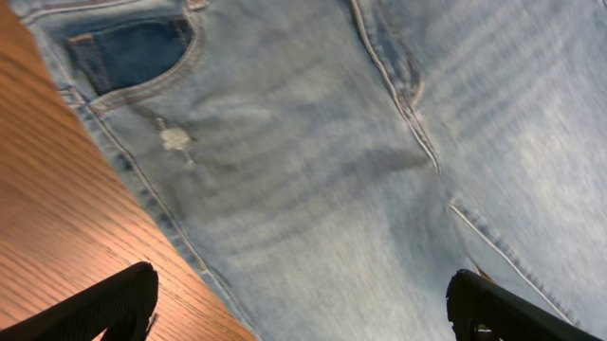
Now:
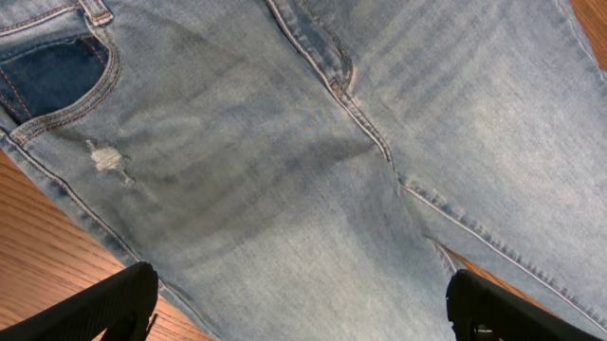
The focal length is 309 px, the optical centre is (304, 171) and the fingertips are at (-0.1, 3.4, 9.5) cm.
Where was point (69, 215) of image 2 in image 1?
[128, 189]
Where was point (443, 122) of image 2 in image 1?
[493, 146]
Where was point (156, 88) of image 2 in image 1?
[234, 77]
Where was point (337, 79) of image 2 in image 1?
[404, 91]
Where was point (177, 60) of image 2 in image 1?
[260, 52]
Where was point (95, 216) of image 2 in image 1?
[154, 193]
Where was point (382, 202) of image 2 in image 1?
[430, 216]
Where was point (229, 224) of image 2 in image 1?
[278, 217]
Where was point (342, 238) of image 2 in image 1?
[381, 245]
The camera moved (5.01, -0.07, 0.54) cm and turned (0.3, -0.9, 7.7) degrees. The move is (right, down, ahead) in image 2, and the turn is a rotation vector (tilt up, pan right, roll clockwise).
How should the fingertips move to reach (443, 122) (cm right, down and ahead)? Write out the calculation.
Same point in image 1: (493, 146)
Lens distortion: small
Corrected for the turn = (493, 146) rotated by (-0.3, 0.9, -7.7) degrees = (495, 122)
Disparity in x = 495 - 443 = 52 px
Pixels from centre = 495 - 304 = 191 px
Depth = (focal length * move right - pixels from centre * move ahead) / disparity = (309 * 5.01 - 191 * 0.54) / 52 = (1548.09 - 103.14) / 52 = 1444.95 / 52 = 27.8 cm
Right of the camera = (x - centre x) * depth / focal length = (443 - 304) * 27.8 / 309 = 12.5 cm
Down from the camera = (y - centre y) * depth / focal length = (122 - 171) * 27.8 / 309 = -4.4 cm
From the fingertips = (right, down, depth) - fingertips = (12.5, -4.4, 27.8) - (-0.1, 3.4, 9.5) = (12.6, -7.8, 18.3) cm
Is that point where the fingertips would close? no
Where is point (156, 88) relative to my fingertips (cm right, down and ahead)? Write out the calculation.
Same point in image 1: (234, 77)
Lens distortion: small
Corrected for the turn = (234, 77) rotated by (-0.3, 0.9, -7.7) degrees = (227, 89)
Disparity in x = 227 - 156 = 71 px
Pixels from centre = 227 - 304 = -77 px
Depth = (focal length * move right - pixels from centre * move ahead) / disparity = (309 * 5.01 - (-77) * 0.54) / 71 = (1548.09 - (-41.58)) / 71 = 1589.67 / 71 = 22.4 cm
Right of the camera = (x - centre x) * depth / focal length = (156 - 304) * 22.4 / 309 = -10.7 cm
Down from the camera = (y - centre y) * depth / focal length = (88 - 171) * 22.4 / 309 = -6.0 cm
From the fingertips = (right, down, depth) - fingertips = (-10.7, -6.0, 22.4) - (-0.1, 3.4, 9.5) = (-10.6, -9.4, 12.9) cm
Is that point where the fingertips would close? no
